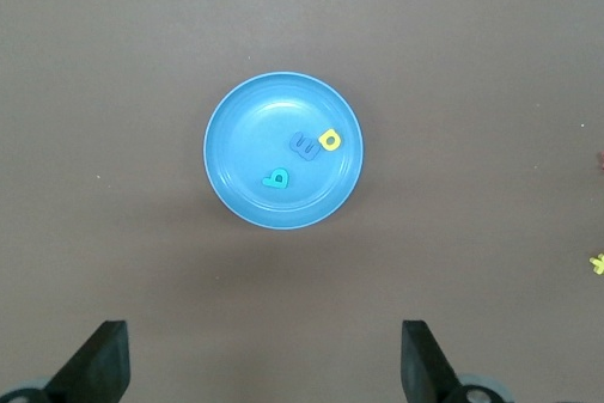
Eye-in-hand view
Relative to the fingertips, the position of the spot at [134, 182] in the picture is higher.
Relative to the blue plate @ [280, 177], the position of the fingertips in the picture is lower.
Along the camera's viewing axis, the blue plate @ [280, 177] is 60 cm out.
